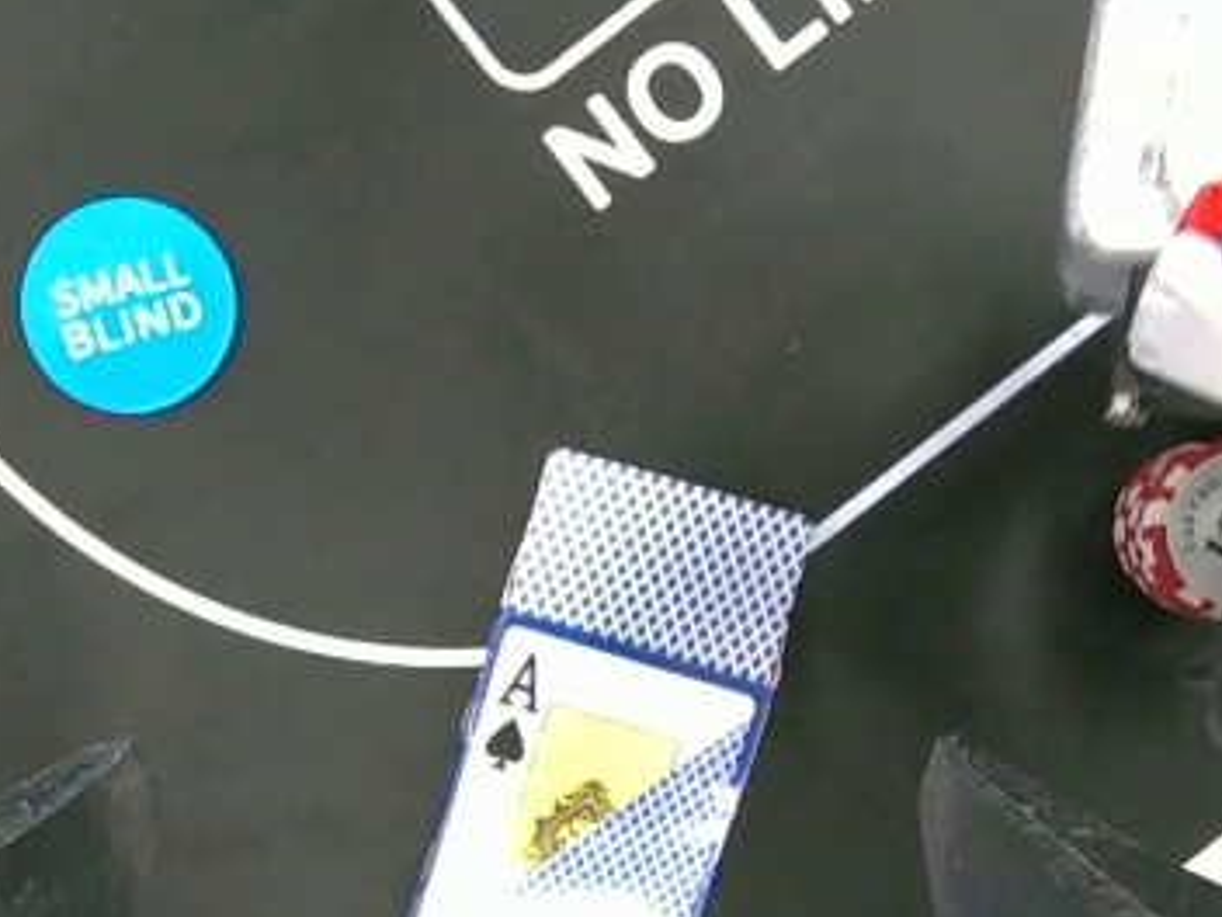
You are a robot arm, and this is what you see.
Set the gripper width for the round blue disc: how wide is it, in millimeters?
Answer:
51 millimeters.
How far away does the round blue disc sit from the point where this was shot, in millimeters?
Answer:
319 millimeters.
